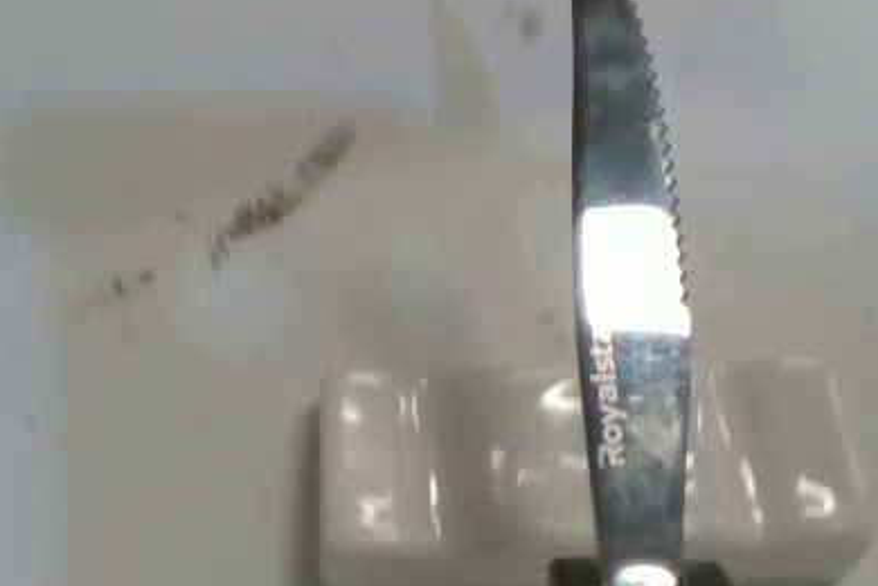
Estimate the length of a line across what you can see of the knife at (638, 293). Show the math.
True size ≈ 1.4 cm
Edge pixels: (578, 296), (683, 292)
Size in pixels = √((683 - 578)² + (296 - 292)²) = 105 px
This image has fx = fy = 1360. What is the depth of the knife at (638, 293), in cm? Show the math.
Distance from the camera = focal length · true size / size in pixels = 1360 · 1.4 / 105 = 18.1 cm
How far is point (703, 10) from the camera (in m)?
0.333
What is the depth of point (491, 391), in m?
0.271
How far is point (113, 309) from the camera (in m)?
0.293
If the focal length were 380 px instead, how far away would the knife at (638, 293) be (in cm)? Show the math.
Distance from the camera = focal length · true size / size in pixels = 380 · 1.4 / 105 = 5.1 cm
